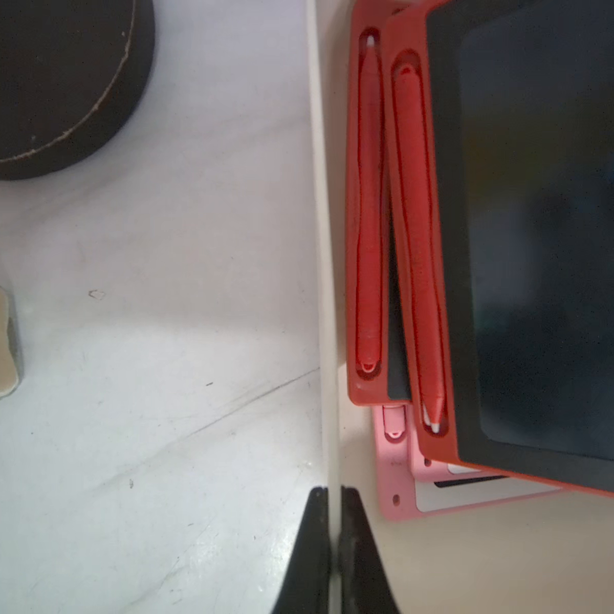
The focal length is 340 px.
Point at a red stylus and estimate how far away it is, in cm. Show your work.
Location: (368, 212)
Opposite edges: (369, 378), (370, 34)
Apparent size = sqrt((370 - 369)**2 + (378 - 34)**2) = 344 px
True size ~ 12.1 cm
Depth = focal length * true size / apparent size = 340 * 12.1 / 344 = 12.0 cm
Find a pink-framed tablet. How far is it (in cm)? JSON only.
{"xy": [393, 478], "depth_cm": 14.9}
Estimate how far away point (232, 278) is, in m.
0.15
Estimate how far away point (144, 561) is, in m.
0.15
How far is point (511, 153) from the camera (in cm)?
10.5
